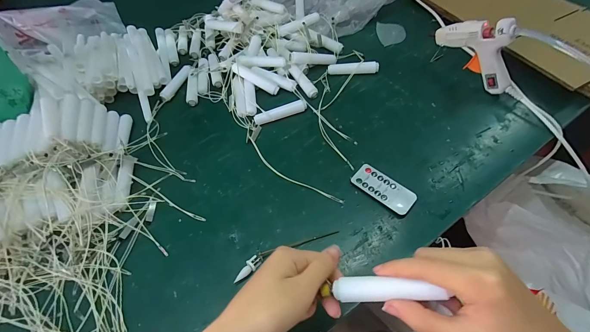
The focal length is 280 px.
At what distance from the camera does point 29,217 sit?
373 mm

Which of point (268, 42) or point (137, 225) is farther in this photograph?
point (268, 42)

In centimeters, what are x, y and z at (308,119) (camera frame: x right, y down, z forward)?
(2.3, -7.7, 47.4)

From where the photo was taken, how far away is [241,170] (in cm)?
42.9

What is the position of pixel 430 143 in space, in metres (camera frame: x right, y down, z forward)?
(0.205, -0.034, 0.433)

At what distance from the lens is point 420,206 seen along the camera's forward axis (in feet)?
1.208

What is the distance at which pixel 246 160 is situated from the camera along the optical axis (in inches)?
17.28

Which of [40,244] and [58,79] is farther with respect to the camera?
[58,79]

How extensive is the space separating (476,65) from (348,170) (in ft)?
0.951

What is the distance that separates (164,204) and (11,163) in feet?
0.716

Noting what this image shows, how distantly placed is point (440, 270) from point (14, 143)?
567mm

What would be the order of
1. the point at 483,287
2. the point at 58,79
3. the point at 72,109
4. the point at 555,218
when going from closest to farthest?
the point at 483,287, the point at 72,109, the point at 58,79, the point at 555,218

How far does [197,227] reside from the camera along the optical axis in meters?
0.387

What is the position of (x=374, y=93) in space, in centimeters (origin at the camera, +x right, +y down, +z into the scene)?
(13.9, -12.7, 49.7)

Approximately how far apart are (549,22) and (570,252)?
0.433m

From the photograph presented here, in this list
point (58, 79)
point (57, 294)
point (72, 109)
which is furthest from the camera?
point (58, 79)

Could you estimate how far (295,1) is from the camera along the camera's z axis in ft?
2.039

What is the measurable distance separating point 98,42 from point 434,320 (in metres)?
0.704

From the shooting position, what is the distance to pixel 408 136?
44.5 centimetres

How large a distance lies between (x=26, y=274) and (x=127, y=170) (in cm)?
16.7

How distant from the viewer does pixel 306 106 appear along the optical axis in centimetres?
47.8

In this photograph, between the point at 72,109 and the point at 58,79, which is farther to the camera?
the point at 58,79

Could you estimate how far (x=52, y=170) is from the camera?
380 millimetres
